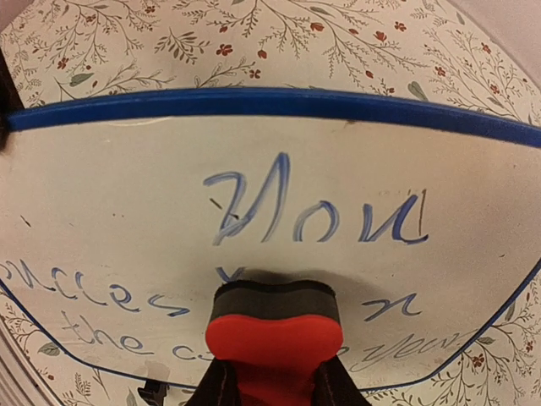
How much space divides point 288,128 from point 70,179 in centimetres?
6.6

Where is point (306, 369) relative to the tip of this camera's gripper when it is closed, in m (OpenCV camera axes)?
(0.009, -0.002, -0.017)

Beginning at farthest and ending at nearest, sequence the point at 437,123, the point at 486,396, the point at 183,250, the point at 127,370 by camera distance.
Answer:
the point at 486,396 > the point at 127,370 > the point at 183,250 > the point at 437,123

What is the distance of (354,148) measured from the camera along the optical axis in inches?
2.60

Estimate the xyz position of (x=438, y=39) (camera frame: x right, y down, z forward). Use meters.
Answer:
(0.210, -0.204, 0.282)

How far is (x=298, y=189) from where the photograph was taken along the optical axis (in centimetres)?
7.2

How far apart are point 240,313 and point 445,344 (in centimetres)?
13.9

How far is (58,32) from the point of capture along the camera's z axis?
0.886ft

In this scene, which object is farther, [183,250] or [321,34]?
[321,34]

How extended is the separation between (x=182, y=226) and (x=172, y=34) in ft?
0.91

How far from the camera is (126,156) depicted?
0.226ft

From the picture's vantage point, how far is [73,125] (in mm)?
63

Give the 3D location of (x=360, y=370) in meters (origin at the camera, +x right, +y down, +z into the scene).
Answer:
(0.054, 0.103, 0.150)

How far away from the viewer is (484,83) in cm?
27.2

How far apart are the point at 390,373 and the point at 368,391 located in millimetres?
67

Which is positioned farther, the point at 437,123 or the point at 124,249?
the point at 124,249

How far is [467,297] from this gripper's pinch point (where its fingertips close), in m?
0.09

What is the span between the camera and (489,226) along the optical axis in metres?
0.08

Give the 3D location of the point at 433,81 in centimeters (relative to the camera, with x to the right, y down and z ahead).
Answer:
(17.9, -13.3, 26.7)

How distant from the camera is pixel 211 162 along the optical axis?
0.229ft

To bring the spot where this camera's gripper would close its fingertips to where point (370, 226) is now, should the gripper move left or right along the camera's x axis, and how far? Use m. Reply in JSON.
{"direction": "right", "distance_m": 0.027}

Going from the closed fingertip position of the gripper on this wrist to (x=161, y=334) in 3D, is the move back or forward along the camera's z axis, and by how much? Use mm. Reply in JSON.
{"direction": "forward", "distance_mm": 33}

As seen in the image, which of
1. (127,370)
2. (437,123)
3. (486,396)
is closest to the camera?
(437,123)

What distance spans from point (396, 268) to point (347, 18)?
30.4 cm

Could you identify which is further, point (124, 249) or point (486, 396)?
point (486, 396)

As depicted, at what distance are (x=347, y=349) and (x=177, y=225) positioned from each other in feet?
0.35

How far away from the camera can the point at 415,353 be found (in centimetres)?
13.9
